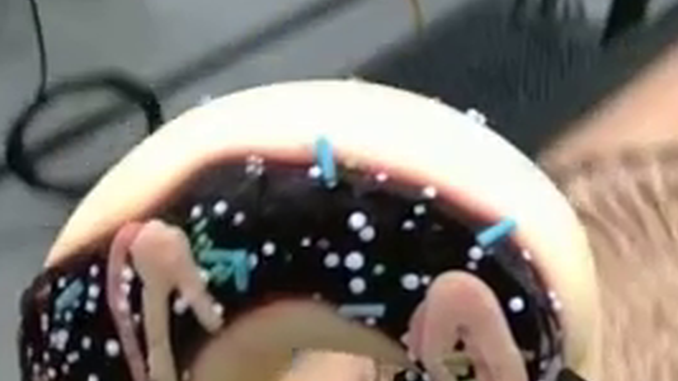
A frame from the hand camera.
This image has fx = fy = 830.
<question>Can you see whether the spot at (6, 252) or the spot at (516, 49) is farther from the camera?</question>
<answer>The spot at (6, 252) is the more distant one.</answer>
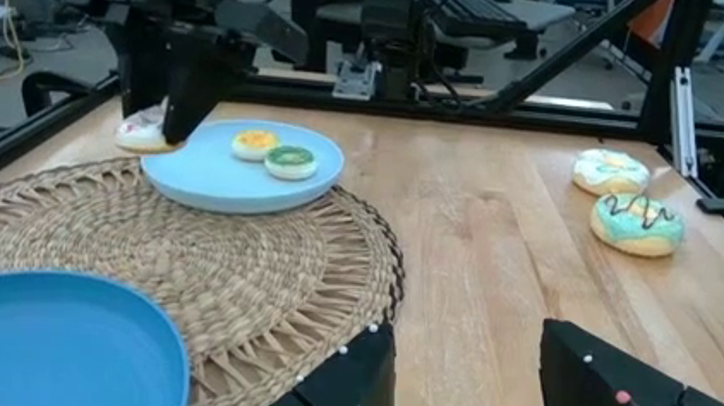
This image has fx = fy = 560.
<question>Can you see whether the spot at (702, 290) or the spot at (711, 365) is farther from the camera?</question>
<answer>The spot at (702, 290) is the more distant one.</answer>
